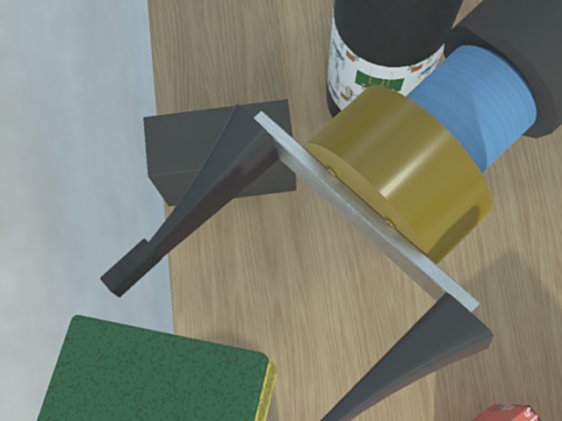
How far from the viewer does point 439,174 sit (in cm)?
27.8

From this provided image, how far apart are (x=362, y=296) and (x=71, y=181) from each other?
288mm

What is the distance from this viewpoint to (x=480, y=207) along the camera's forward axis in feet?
0.960

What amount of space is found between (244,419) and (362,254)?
38.7 centimetres

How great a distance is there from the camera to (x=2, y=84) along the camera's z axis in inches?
20.83

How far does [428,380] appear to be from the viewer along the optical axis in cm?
62.1

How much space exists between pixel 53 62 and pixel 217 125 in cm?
19.2

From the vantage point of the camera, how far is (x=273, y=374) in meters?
0.296

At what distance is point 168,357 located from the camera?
288 mm

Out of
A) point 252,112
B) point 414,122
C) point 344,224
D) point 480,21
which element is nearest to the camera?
point 414,122

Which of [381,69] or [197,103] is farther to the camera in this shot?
[197,103]

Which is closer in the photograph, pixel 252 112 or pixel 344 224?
pixel 252 112

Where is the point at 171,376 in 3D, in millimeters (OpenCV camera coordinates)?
(-43, 65, 284)

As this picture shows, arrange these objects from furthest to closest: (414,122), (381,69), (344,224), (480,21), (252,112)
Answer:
(344,224), (252,112), (381,69), (480,21), (414,122)

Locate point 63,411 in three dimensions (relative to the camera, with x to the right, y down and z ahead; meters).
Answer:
(-0.086, 0.079, 0.287)

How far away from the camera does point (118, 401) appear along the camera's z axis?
0.284 meters

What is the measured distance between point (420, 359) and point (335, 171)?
0.274 feet

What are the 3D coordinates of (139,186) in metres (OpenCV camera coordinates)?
(-0.198, -0.034, 1.014)

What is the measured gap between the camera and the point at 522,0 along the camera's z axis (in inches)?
11.89

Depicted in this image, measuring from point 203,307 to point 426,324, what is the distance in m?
0.389

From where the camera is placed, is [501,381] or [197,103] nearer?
[501,381]

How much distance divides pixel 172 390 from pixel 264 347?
353mm

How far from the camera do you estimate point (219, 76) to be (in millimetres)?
694
